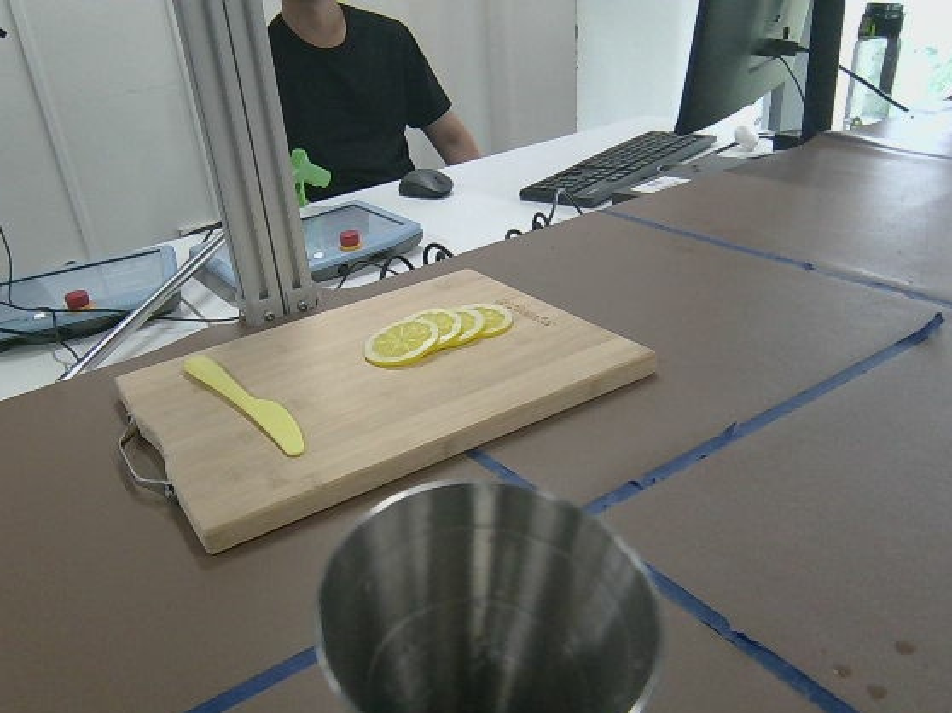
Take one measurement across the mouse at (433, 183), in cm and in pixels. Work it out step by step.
Actual size ≈ 9.6 cm
Edge pixels: (400, 183), (452, 183)
Apparent size = 452 − 400 = 52 px
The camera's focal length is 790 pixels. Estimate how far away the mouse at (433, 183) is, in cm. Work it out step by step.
Depth = focal length × actual size ÷ apparent size = 790 × 9.6 ÷ 52 = 145.8 cm
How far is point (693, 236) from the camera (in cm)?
79.2
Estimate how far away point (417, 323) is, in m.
0.609
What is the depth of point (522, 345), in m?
0.581
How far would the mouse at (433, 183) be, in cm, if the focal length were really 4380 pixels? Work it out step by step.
Depth = focal length × actual size ÷ apparent size = 4380 × 9.6 ÷ 52 = 808.6 cm
